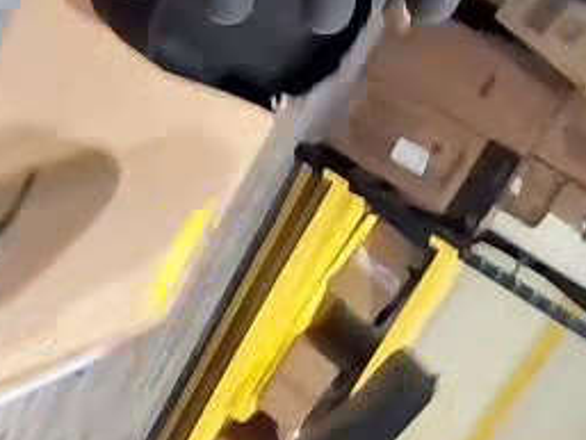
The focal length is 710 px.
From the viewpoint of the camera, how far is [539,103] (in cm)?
191.8

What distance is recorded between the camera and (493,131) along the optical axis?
1970 millimetres

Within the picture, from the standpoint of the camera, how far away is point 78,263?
477 mm

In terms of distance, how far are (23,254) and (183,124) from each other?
13.8cm

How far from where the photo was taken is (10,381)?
48.6 cm

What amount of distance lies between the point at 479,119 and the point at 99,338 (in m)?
1.625

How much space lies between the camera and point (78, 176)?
427 mm

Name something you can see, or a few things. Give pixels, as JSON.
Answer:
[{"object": "cardboard box", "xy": [37, 220]}]

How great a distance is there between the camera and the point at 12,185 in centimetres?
38.6

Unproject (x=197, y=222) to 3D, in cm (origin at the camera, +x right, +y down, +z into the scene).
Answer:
(-7.9, 0.1, 58.5)

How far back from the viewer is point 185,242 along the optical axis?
23.15 inches

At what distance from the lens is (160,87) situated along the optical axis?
0.446m

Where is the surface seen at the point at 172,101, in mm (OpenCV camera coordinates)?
(-79, -78, 467)
